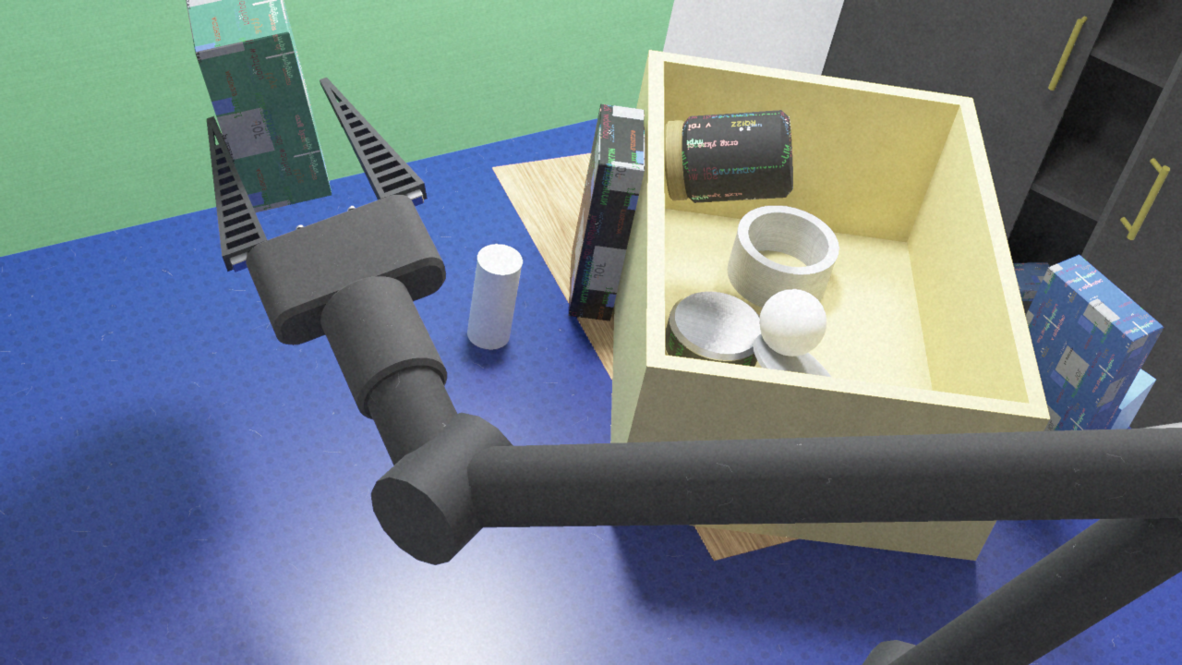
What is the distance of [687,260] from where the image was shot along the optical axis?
1489mm

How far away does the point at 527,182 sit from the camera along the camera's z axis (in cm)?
154.0

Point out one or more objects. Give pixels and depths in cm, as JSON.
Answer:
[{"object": "jar", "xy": [729, 157], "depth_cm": 131.2}]

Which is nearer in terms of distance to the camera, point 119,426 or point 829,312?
point 119,426

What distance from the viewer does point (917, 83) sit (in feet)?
9.036

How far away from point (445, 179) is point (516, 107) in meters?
0.379

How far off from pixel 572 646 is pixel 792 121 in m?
0.555

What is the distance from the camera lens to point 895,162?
58.72 inches

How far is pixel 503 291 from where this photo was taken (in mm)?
1325

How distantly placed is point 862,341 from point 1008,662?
1.818 ft

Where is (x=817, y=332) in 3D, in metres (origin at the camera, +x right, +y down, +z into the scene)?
(0.190, 0.000, 1.335)

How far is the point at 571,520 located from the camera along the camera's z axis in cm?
86.0

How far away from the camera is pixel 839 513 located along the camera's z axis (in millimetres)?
822

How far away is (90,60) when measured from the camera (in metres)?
1.535

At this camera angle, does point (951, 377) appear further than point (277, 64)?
Yes

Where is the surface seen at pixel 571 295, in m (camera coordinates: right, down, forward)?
(-0.018, -0.033, 1.410)

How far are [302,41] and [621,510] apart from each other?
95.0 centimetres

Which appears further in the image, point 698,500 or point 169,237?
point 169,237
